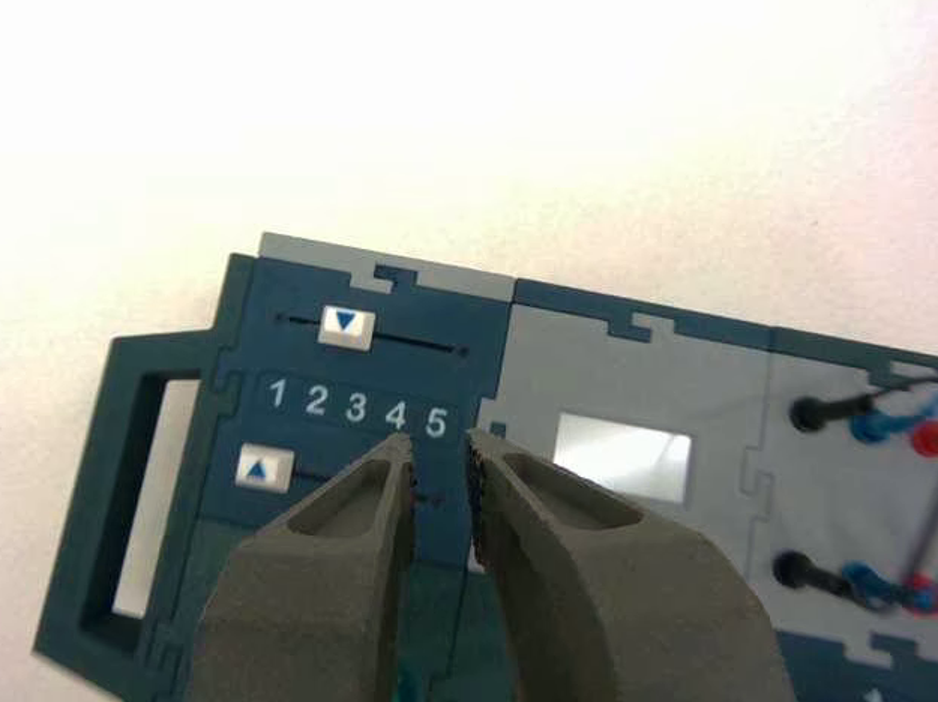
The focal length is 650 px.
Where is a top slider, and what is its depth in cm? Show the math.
Location: (344, 323)
Edges: (319, 323), (372, 333)
Size in the image = √((372 - 319)² + (333 - 323)²) = 54 px
True size ≈ 2.0 cm
Distance = focal length × true size / size in the image = 650 × 2.0 / 54 = 24.1 cm
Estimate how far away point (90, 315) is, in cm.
33.6
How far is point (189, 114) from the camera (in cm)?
35.2
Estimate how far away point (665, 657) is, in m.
0.069
